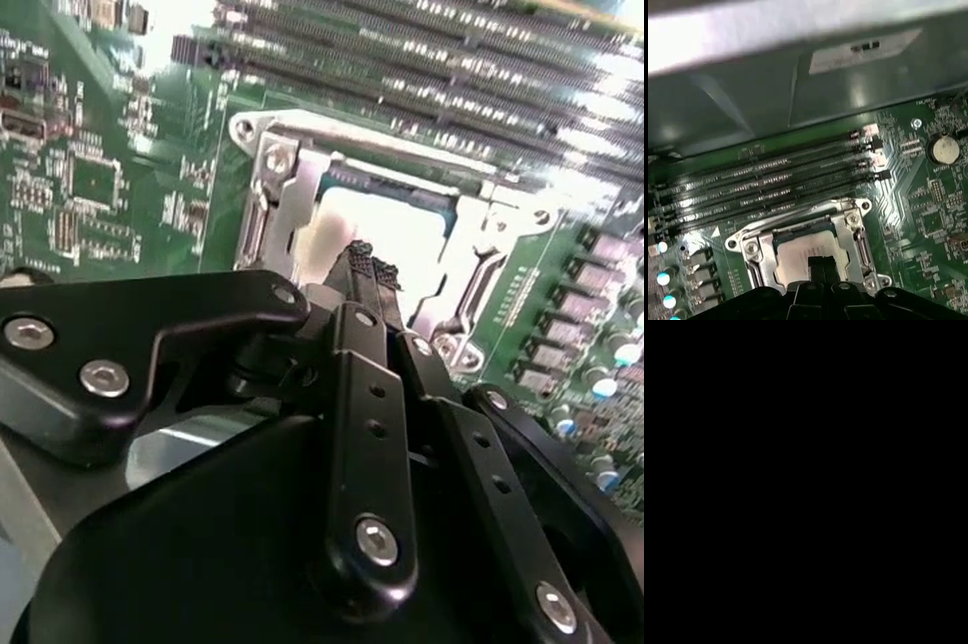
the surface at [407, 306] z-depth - 17.5cm
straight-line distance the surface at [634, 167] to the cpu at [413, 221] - 6.4cm
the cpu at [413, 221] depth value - 16.0cm
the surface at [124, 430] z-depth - 7.0cm
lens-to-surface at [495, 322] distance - 18.3cm
